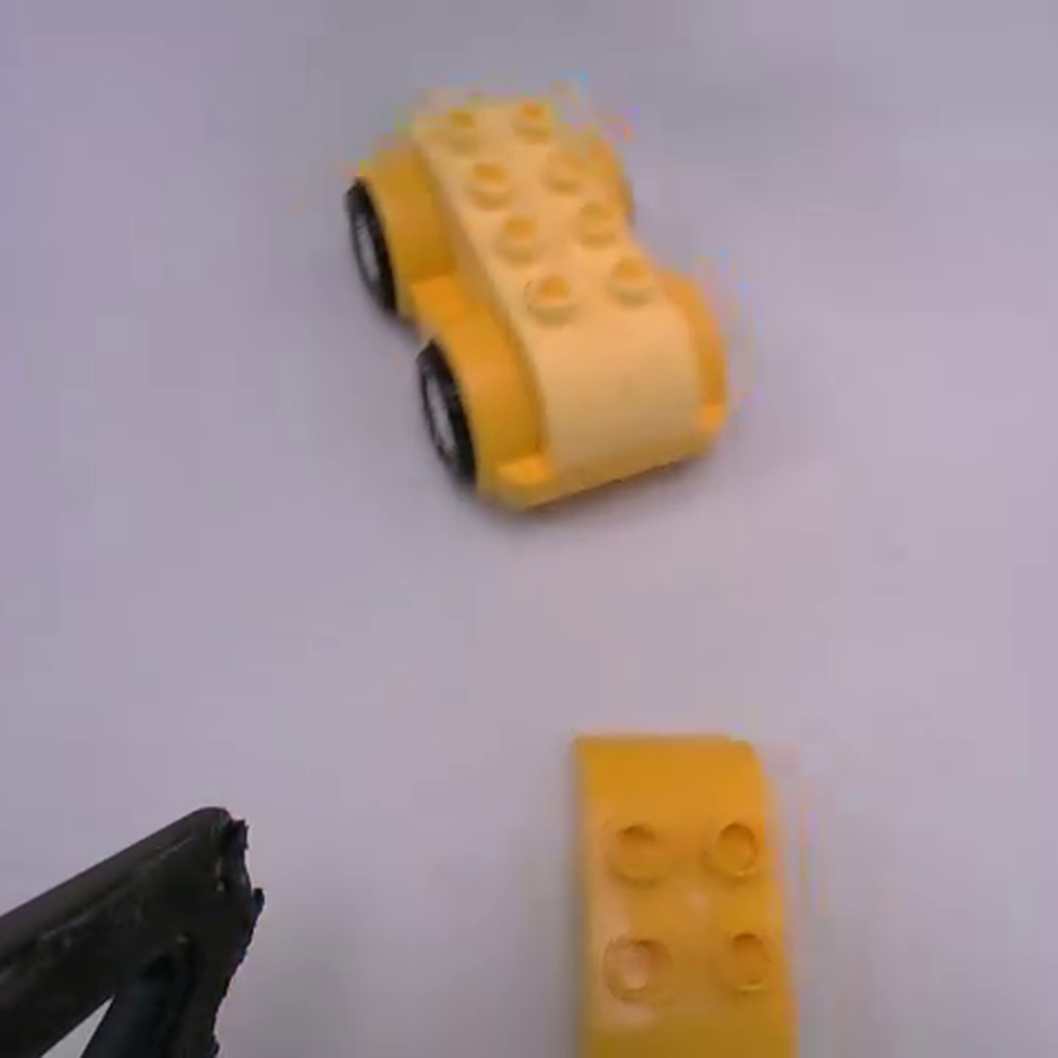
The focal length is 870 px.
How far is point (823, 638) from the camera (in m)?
0.184
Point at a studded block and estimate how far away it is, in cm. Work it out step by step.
Location: (686, 902)
Edge pixels: (583, 897), (781, 894)
Size in the image = √((781 - 583)² + (897 - 894)²) = 198 px
True size ≈ 3.1 cm
Distance = focal length · true size / size in the image = 870 · 3.1 / 198 = 13.6 cm
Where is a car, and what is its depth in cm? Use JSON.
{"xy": [538, 298], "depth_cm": 15.8}
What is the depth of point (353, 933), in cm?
14.1
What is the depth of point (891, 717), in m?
0.178
